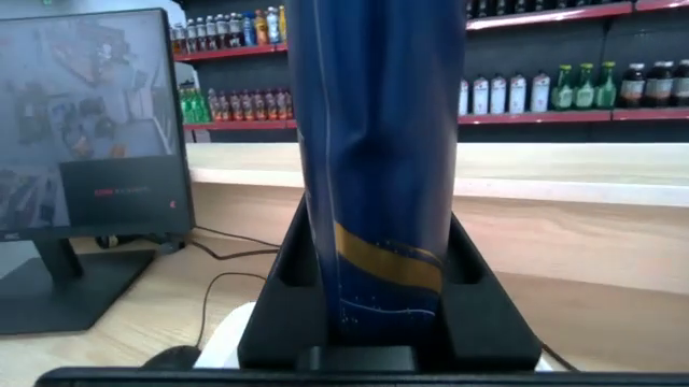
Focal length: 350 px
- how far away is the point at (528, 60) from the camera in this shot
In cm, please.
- approximately 167.1 centimetres
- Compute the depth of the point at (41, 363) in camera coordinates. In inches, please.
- approximately 16.4 inches
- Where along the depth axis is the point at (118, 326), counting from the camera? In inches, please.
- approximately 18.1 inches
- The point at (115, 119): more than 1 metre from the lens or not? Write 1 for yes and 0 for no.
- 0
